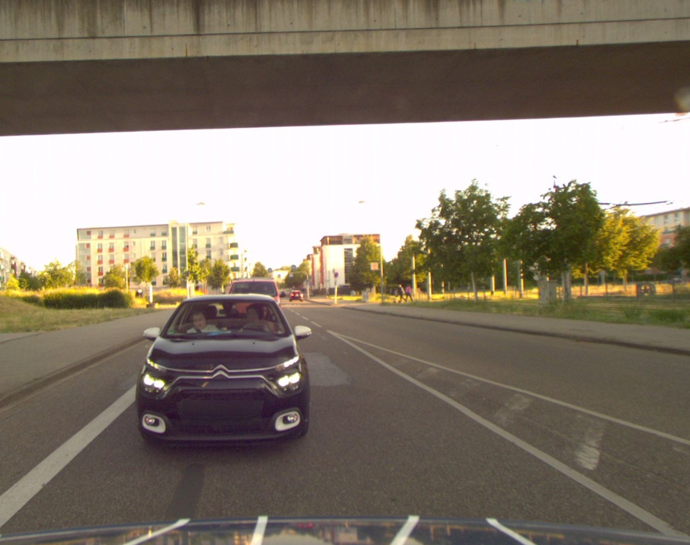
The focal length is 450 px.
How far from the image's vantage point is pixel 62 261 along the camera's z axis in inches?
2527

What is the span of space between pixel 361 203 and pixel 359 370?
30.0 meters

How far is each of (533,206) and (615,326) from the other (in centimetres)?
706

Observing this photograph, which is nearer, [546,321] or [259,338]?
[259,338]

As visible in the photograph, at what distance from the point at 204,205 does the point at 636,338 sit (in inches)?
1192

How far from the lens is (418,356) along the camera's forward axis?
1076 centimetres

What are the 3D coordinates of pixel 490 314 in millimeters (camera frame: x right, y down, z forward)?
(6699, 2070, 23027)

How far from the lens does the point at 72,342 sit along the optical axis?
11.7m

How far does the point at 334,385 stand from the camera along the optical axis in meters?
7.49

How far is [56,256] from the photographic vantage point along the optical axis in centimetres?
6332

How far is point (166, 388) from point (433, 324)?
1679 centimetres

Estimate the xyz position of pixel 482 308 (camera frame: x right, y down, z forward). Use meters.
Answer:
(6.99, 1.97, 25.57)

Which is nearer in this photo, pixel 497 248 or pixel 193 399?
pixel 193 399

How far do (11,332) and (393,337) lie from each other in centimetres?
1328

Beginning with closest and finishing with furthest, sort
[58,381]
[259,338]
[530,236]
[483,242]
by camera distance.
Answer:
1. [259,338]
2. [58,381]
3. [530,236]
4. [483,242]

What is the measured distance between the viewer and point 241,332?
669 centimetres

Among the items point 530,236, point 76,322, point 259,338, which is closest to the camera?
point 259,338

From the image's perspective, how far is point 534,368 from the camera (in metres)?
9.46

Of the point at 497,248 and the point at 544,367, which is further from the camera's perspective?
the point at 497,248

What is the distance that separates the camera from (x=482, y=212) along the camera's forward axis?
27498 millimetres

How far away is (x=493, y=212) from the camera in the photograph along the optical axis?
2734 centimetres

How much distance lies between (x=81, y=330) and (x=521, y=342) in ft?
48.2

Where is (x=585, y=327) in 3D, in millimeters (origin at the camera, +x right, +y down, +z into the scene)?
(7854, 1906, 16786)
